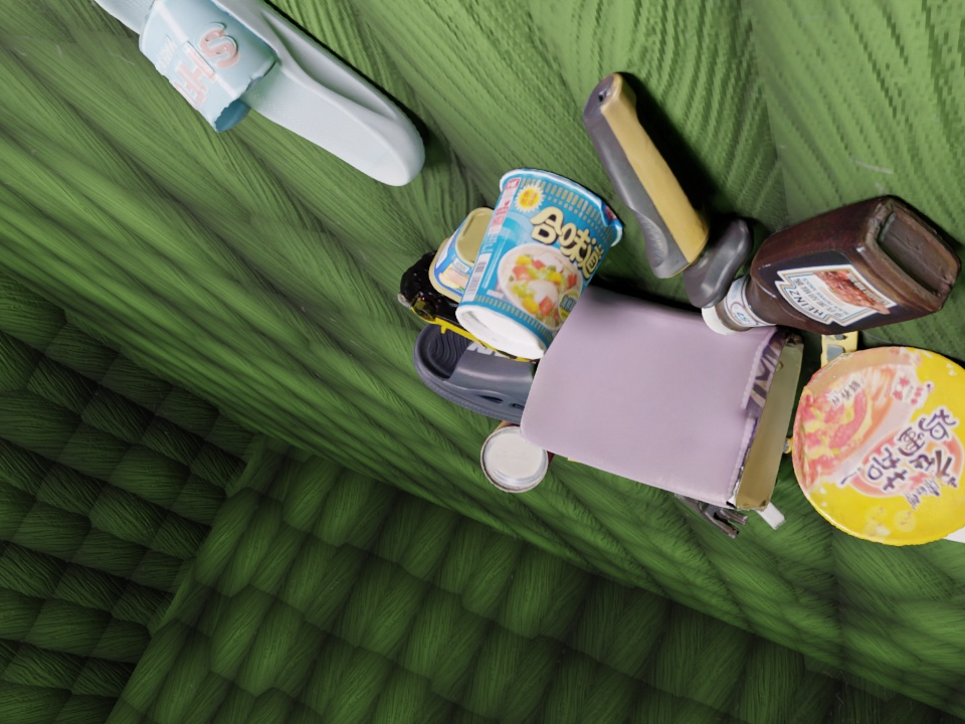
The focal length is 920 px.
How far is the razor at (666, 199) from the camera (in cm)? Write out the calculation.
Opposite edges: (584, 106), (733, 281)
Real size parallel to the image plane ≈ 13.7 cm
Apparent size = sqrt((733 - 584)^2 + (281 - 106)^2) = 230 px
Depth = focal length * real size / apparent size = 920 * 13.7 / 230 = 54.8 cm
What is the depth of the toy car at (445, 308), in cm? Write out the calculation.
Opposite edges: (424, 254), (527, 361)
Real size parallel to the image plane ≈ 13.6 cm
Apparent size = sqrt((527 - 424)^2 + (361 - 254)^2) = 149 px
Depth = focal length * real size / apparent size = 920 * 13.6 / 149 = 84.0 cm
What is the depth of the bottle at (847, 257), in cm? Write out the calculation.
Opposite edges: (702, 314), (958, 257)
Real size parallel to the image plane ≈ 16.6 cm
Apparent size = sqrt((958 - 702)^2 + (314 - 257)^2) = 262 px
Depth = focal length * real size / apparent size = 920 * 16.6 / 262 = 58.3 cm
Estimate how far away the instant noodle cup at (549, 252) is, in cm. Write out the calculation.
Opposite edges: (571, 179), (511, 355)
Real size parallel to the image plane ≈ 13.3 cm
Apparent size = sqrt((571 - 511)^2 + (355 - 179)^2) = 186 px
Depth = focal length * real size / apparent size = 920 * 13.3 / 186 = 65.8 cm
